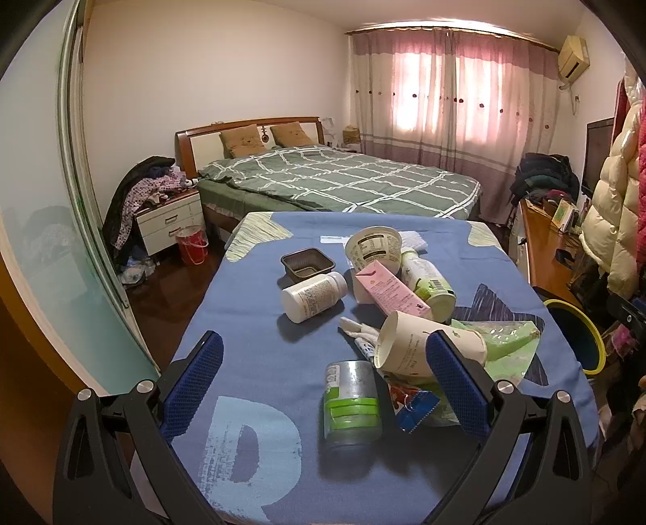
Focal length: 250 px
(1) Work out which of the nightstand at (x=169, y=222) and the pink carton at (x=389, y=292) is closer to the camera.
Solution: The pink carton
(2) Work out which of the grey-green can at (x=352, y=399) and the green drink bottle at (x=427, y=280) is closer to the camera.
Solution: The grey-green can
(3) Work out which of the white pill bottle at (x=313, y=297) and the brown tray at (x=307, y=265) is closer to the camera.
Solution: The white pill bottle
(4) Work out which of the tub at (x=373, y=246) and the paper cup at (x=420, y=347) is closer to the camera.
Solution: The paper cup
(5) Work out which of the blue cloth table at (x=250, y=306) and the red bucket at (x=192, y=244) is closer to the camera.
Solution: The blue cloth table
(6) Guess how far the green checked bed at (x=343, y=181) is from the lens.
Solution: About 162.6 cm
